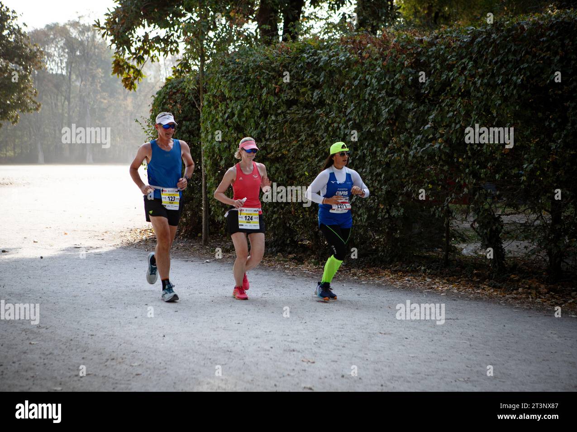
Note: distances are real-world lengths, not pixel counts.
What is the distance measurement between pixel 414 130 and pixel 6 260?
6845 millimetres

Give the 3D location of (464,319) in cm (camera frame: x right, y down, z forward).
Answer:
(198, 116, 642)

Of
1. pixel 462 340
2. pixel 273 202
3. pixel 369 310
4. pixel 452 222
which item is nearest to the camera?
pixel 462 340

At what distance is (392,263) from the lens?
30.1 feet

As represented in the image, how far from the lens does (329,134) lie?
915 centimetres

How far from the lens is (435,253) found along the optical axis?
8.98m

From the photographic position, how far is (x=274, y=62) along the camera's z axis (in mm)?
9937

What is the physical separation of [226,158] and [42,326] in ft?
19.0

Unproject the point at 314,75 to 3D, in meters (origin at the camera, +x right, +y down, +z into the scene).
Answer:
(0.42, -2.28, 9.27)

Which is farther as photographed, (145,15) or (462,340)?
(145,15)

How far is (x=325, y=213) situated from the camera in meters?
7.29

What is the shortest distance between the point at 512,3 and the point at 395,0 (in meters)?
4.52

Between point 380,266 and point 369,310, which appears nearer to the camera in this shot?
point 369,310

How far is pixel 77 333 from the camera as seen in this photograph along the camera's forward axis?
5537 mm

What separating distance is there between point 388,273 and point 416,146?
2077 mm

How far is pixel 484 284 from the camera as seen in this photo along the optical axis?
26.4 ft

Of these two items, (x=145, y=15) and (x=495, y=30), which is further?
(x=145, y=15)

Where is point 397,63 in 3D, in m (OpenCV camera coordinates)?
(1.56, -2.18, 8.20)

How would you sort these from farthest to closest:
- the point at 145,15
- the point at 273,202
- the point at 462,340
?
the point at 145,15 → the point at 273,202 → the point at 462,340

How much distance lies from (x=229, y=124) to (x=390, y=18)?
28.3 feet

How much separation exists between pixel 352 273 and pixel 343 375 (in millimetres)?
4700

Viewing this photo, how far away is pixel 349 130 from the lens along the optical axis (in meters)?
8.86

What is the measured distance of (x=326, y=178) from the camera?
725 cm
